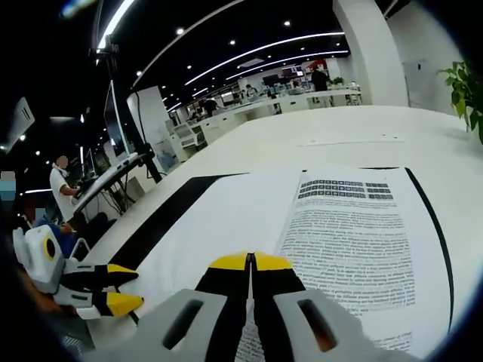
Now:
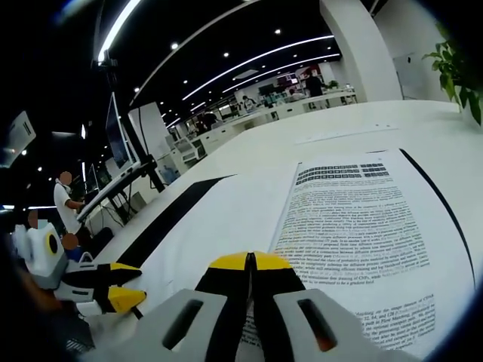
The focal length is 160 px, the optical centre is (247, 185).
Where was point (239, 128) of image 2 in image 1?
[241, 117]
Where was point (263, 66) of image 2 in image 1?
[269, 56]
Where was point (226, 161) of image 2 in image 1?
[226, 155]
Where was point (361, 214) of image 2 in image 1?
[361, 242]
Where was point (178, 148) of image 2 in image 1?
[177, 134]
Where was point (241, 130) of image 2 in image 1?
[242, 119]
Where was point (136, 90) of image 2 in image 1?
[138, 73]
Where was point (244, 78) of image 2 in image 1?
[248, 67]
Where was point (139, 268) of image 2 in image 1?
[136, 271]
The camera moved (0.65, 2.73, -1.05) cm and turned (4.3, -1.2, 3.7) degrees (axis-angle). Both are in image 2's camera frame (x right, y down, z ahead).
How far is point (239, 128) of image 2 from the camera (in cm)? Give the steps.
Same point in image 1: (241, 117)
Lens distortion: small
With the camera's turn undone = (241, 117) rotated by (-4.3, 1.2, -3.7) degrees = (241, 131)
Parallax in y = 131 − 128 = 3 px, too small to triangulate
Depth ≈ 265.4 cm
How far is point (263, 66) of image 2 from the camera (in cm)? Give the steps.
Same point in image 1: (269, 56)
Lens distortion: too large to triangulate
Depth ≈ 509.9 cm
